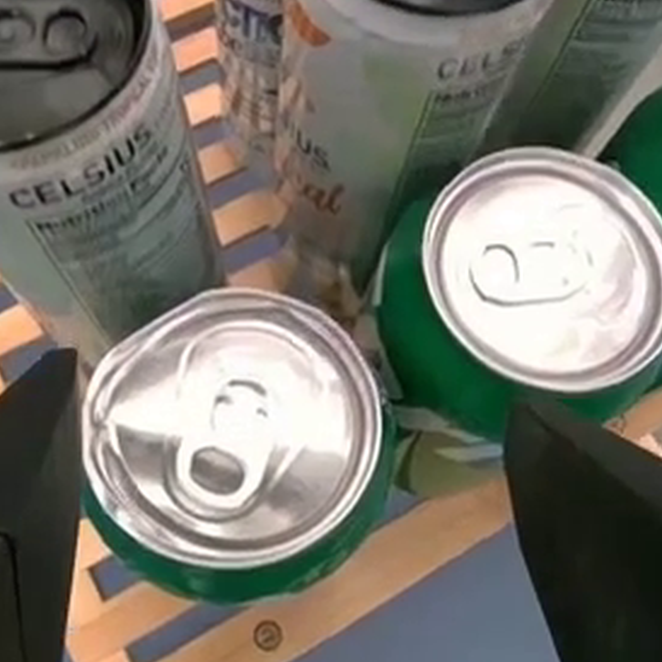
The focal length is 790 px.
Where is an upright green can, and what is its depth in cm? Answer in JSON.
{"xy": [233, 450], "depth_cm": 14.0}
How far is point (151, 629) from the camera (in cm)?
24.5
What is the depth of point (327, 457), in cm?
14.2
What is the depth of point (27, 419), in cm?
8.7
